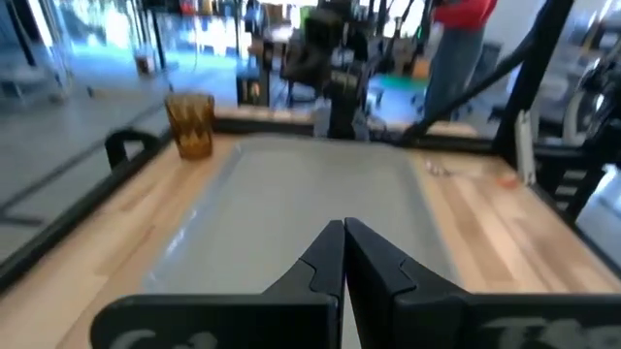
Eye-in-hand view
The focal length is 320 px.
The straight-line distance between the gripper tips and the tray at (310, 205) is 41 cm.
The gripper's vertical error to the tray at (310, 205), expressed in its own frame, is 16 cm down.
